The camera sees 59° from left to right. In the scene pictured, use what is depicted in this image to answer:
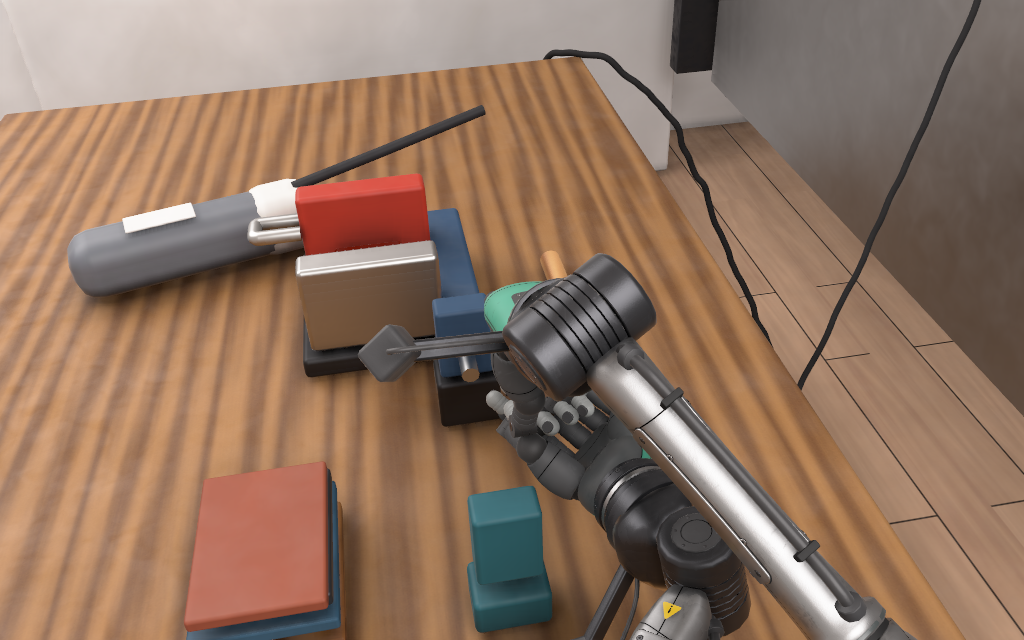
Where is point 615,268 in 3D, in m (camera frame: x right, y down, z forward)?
(0.052, -0.026, 0.456)

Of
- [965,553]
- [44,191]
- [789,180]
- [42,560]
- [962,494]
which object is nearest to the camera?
[42,560]

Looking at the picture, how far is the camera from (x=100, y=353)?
98.1 centimetres

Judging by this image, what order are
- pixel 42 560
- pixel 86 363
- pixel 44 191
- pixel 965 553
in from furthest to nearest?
pixel 965 553
pixel 44 191
pixel 86 363
pixel 42 560

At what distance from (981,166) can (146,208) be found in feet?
3.978

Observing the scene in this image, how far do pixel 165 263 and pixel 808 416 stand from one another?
2.407 feet

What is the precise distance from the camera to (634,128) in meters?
2.723

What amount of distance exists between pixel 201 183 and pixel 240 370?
0.451m

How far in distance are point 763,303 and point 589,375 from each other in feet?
6.223

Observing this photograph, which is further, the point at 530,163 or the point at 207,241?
the point at 530,163

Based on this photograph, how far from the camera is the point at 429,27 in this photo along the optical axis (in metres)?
2.434

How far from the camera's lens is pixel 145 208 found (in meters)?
1.237

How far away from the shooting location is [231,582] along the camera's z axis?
0.654 meters

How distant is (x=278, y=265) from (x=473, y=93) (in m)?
0.559

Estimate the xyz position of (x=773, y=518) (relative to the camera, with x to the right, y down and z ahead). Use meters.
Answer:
(0.121, 0.092, 0.416)

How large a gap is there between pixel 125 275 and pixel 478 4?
163.2 centimetres

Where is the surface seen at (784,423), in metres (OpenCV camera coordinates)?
(0.259, 0.099, 0.857)

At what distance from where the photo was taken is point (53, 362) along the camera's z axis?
972 millimetres

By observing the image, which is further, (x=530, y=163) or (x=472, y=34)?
(x=472, y=34)

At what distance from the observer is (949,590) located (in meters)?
1.565

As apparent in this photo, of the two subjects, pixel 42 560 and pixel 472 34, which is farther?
pixel 472 34

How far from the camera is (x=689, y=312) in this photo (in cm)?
100.3

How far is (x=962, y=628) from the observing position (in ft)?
4.938
